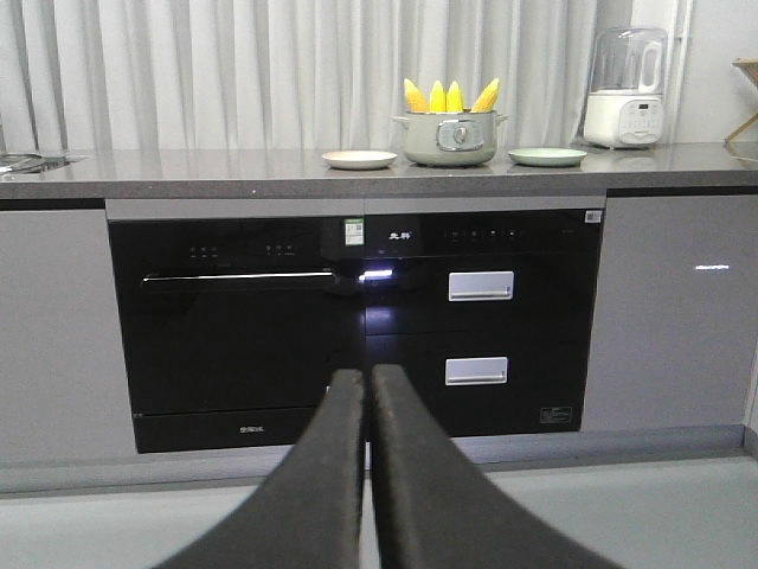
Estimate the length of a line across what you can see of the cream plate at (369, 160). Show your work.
True size: about 17.5 cm
Edge pixels: (325, 160), (394, 160)
Apparent size = 394 - 325 = 69 px
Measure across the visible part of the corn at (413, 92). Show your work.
True size: about 9.1 cm
Edge pixels: (408, 79), (421, 110)
Apparent size = sqrt((421 - 408)^2 + (110 - 79)^2) = 34 px
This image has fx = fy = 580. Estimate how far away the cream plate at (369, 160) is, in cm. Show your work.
Depth = focal length * true size / apparent size = 580 * 17.5 / 69 = 147.1 cm
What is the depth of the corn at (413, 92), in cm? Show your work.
Depth = focal length * true size / apparent size = 580 * 9.1 / 34 = 155.2 cm
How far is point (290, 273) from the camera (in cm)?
141.0
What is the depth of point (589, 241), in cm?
145.1
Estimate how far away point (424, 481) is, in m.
0.076
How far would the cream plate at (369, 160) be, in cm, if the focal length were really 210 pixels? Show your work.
Depth = focal length * true size / apparent size = 210 * 17.5 / 69 = 53.3 cm
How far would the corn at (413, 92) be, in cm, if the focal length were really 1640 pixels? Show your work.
Depth = focal length * true size / apparent size = 1640 * 9.1 / 34 = 438.9 cm
